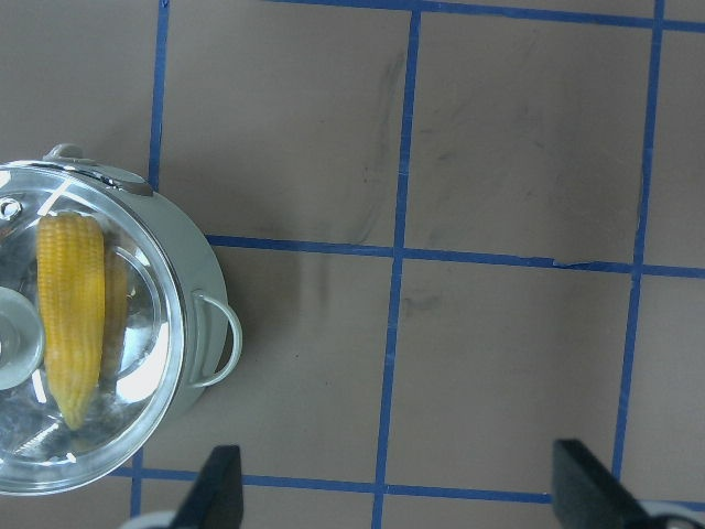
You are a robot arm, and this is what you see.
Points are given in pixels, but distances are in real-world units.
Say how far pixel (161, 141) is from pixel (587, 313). 17.7 in.
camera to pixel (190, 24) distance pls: 19.1 in.
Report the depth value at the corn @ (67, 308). 15.6 in.
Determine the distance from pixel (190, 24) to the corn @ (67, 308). 11.2 in.
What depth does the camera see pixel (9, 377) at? 13.2 in.
